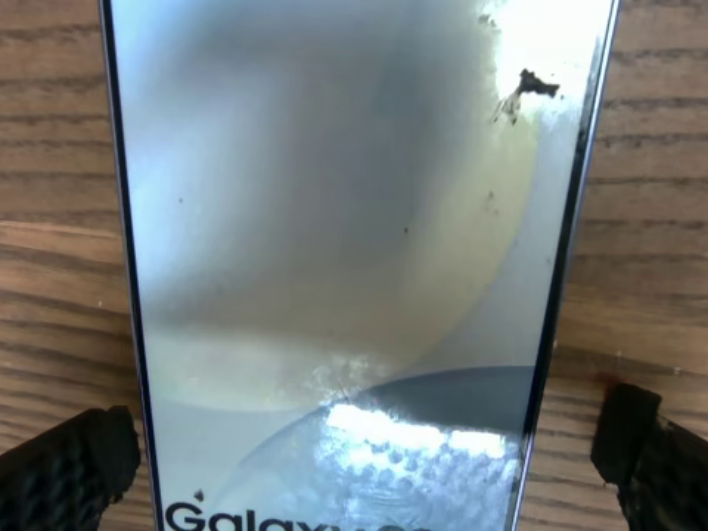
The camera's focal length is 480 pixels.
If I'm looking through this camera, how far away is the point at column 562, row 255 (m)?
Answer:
It's 0.078 metres away.
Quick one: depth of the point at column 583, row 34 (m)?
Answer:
Somewhere near 0.068 metres.
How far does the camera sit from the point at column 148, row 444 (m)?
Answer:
Depth: 0.096 metres.
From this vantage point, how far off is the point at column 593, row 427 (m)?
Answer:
0.098 metres or so.
